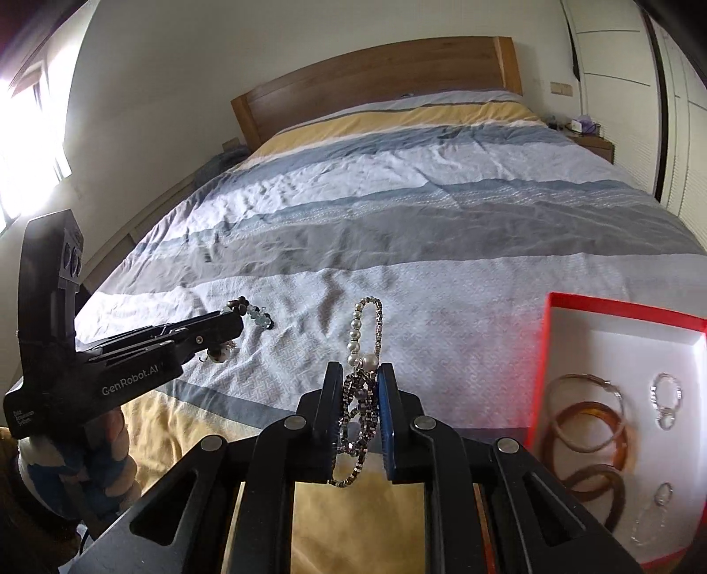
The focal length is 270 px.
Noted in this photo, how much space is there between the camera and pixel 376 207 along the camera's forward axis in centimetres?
44.9

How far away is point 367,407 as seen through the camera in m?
0.114

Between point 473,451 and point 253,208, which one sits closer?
point 473,451

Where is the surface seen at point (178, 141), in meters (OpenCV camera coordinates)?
(-1.343, -1.180, 1.424)

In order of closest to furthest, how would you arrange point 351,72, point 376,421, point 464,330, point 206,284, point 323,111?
point 376,421, point 464,330, point 206,284, point 351,72, point 323,111

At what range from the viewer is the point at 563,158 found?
477mm

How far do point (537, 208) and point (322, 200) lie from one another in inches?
16.52

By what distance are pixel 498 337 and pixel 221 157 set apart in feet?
6.897

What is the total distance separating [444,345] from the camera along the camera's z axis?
219 mm

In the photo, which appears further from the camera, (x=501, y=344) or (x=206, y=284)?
(x=206, y=284)

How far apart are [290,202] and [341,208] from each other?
7.12 inches

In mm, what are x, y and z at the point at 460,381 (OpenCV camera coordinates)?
(77, 62, 193)

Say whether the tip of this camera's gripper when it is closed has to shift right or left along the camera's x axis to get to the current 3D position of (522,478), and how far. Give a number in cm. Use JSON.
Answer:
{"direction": "right", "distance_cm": 3.9}

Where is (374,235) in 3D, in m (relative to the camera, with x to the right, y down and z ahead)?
(0.020, -0.092, 0.379)

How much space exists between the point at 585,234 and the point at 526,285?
15.0 centimetres

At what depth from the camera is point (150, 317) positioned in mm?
398

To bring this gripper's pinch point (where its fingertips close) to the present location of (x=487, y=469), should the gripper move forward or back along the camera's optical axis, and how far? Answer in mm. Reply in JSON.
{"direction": "back", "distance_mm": 71}

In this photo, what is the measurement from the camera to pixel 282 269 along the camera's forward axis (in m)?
0.373

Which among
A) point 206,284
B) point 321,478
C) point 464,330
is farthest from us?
point 206,284

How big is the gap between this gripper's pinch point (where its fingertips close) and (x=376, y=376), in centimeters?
1.0

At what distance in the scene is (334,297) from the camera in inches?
11.89

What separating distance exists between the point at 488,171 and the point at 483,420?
502mm

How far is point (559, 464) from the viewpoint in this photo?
121 mm

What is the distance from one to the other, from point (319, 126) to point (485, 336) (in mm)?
1364

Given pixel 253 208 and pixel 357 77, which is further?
pixel 357 77

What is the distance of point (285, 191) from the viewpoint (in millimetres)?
681

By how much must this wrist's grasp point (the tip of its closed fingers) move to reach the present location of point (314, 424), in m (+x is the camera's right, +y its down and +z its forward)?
(-0.015, 0.001, -0.053)
